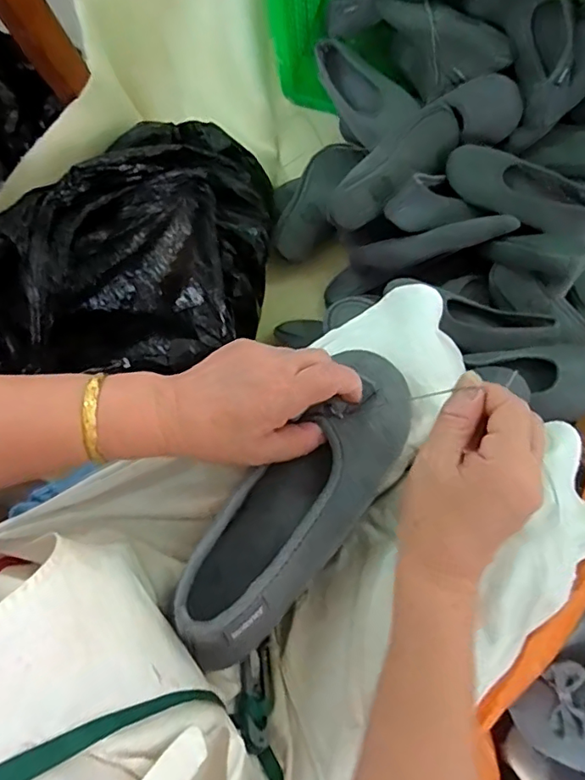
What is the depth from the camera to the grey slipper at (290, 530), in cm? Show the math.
Opposite edges: (396, 370), (190, 653)
True size across the line of sight ≈ 24.0 cm
Size in the image = √((396 - 190)² + (653 - 370)²) = 350 px
Focal length ≈ 530 px
Distance from the camera = focal length × true size / size in the image = 530 × 24.0 / 350 = 36.3 cm
